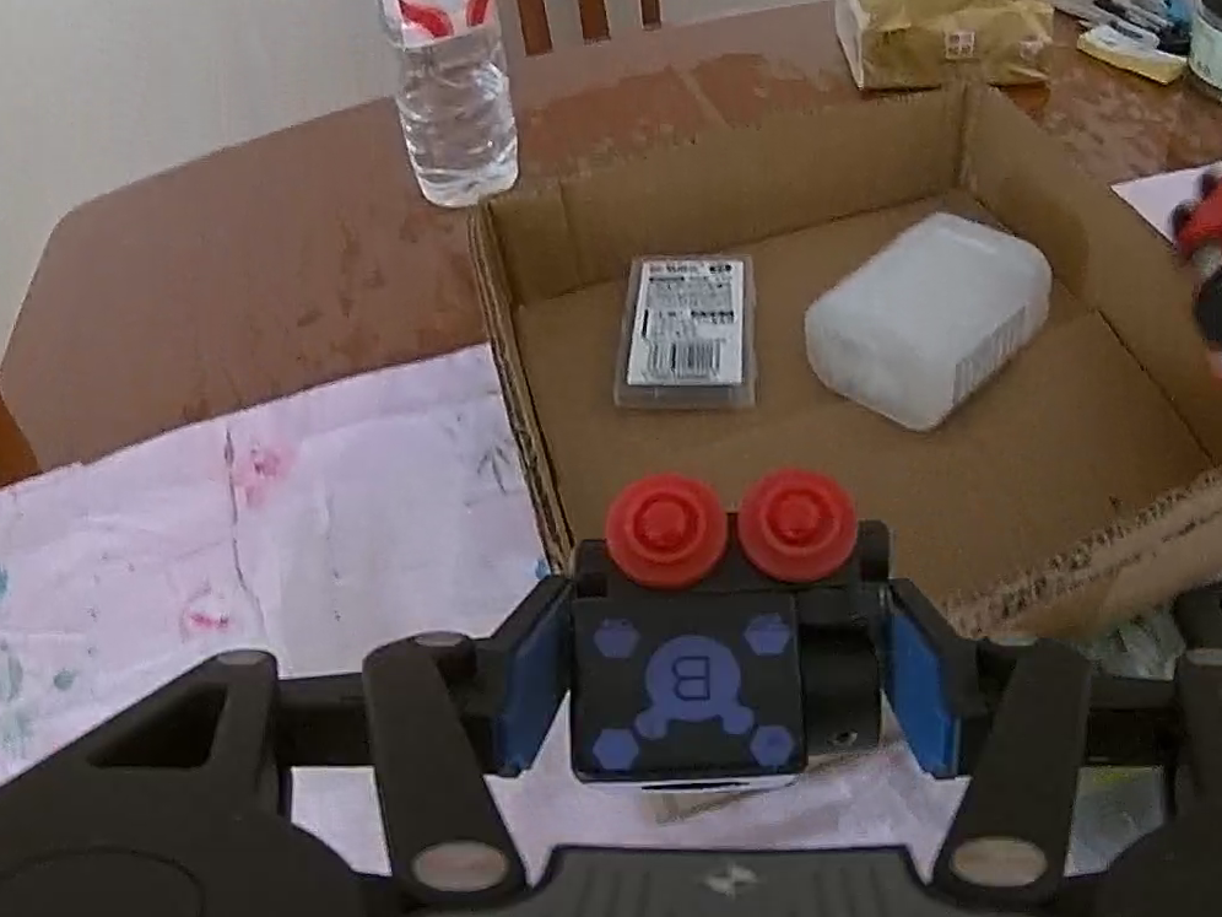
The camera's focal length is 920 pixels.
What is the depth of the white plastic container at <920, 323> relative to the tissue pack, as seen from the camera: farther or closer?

Closer.

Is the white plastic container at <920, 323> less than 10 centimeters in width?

Yes.

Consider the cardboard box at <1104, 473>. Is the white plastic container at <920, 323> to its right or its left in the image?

Left.

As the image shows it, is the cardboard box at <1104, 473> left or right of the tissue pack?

Right.

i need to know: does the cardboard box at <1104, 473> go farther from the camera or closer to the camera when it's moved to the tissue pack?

Farther.

